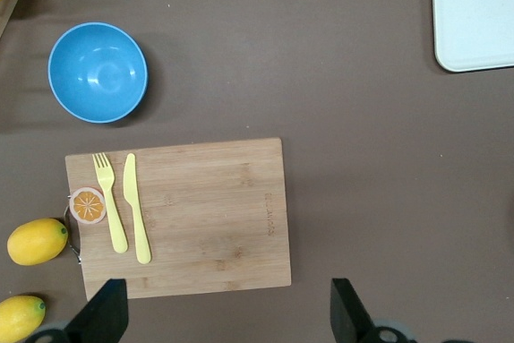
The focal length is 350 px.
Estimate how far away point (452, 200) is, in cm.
55.2
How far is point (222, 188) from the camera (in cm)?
53.2
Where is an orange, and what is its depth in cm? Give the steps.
Pixel: (86, 201)
Opposite edges: (87, 187), (87, 223)
Size in the image = 223 − 187 = 36 px
True size ≈ 5.6 cm
Distance from the camera = focal length × true size ÷ size in the image = 350 × 5.6 ÷ 36 = 54.4 cm
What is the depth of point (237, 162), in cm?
52.7
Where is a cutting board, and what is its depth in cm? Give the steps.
Pixel: (214, 204)
Opposite edges: (78, 227), (286, 212)
Size in the image = √((286 − 78)² + (227 − 212)²) = 209 px
True size ≈ 32.5 cm
Distance from the camera = focal length × true size ÷ size in the image = 350 × 32.5 ÷ 209 = 54.4 cm
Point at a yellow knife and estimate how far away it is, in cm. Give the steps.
Pixel: (130, 177)
Opposite edges: (126, 156), (143, 263)
Size in the image = √((143 − 126)² + (263 − 156)²) = 108 px
True size ≈ 17.0 cm
Distance from the camera = focal length × true size ÷ size in the image = 350 × 17.0 ÷ 108 = 55.1 cm
